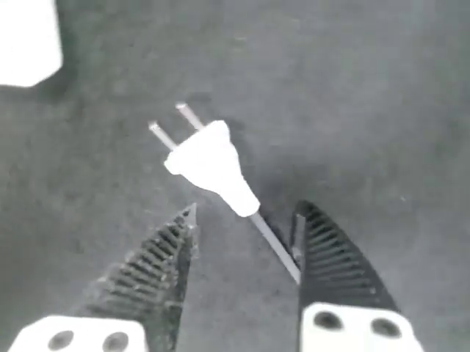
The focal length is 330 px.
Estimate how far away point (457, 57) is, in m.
0.11
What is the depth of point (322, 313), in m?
0.08
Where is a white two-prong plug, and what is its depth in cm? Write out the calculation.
Location: (206, 158)
Edges: (178, 174), (235, 150)
Size in pixels = sqrt((235 - 178)^2 + (174 - 150)^2) = 62 px
Physical size ≈ 2.4 cm
Depth = focal length * physical size / size in pixels = 330 * 2.4 / 62 = 12.8 cm
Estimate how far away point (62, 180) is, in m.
0.14
